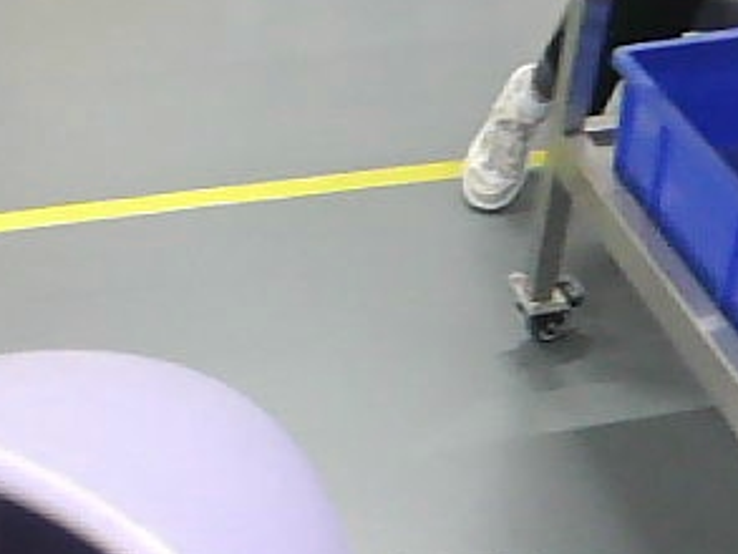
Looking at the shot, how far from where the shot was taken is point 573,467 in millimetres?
1732

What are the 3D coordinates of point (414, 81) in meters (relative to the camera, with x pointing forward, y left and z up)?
(2.576, -0.092, 0.402)

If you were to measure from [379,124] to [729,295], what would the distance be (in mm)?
1165

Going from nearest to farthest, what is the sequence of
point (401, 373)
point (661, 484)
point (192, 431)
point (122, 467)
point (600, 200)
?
point (122, 467) → point (192, 431) → point (600, 200) → point (661, 484) → point (401, 373)

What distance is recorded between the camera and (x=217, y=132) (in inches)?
94.20

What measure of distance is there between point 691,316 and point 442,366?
0.566 metres

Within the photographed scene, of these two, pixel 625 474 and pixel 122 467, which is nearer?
pixel 122 467

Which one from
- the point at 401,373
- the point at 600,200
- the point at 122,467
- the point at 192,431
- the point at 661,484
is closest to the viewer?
the point at 122,467

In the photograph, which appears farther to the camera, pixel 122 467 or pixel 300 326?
pixel 300 326

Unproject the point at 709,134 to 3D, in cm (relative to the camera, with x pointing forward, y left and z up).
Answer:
(162.4, -43.7, 18.3)

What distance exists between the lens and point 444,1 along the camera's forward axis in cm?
290.0

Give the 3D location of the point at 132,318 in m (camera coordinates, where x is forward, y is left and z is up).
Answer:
(1.939, 0.371, -0.065)

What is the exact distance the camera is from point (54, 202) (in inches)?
86.08

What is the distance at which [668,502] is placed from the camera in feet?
5.543

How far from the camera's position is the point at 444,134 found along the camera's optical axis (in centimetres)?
241.5

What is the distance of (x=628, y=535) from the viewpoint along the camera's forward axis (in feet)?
5.374

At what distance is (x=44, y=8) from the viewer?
2.791 m

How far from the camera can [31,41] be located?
2.662m

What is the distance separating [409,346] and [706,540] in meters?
0.529

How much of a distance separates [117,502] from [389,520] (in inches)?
62.18

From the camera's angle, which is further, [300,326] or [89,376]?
[300,326]

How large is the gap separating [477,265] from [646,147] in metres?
0.599

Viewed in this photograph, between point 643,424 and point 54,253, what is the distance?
3.252 ft
